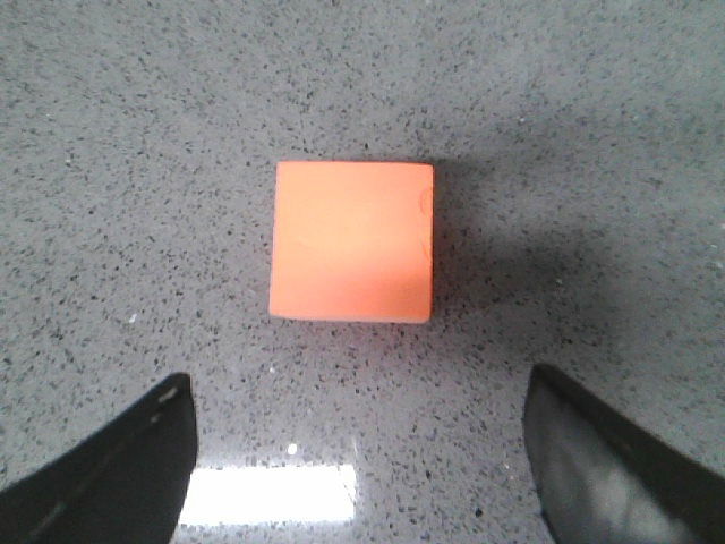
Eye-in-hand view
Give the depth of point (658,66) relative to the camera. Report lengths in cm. 28.1 cm.
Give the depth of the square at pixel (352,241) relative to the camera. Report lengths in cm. 21.1 cm.
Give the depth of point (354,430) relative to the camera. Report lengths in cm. 25.9 cm.
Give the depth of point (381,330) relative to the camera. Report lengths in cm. 26.6 cm.
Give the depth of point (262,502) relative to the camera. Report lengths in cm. 25.6 cm.
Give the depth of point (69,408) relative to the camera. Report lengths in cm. 26.4 cm.
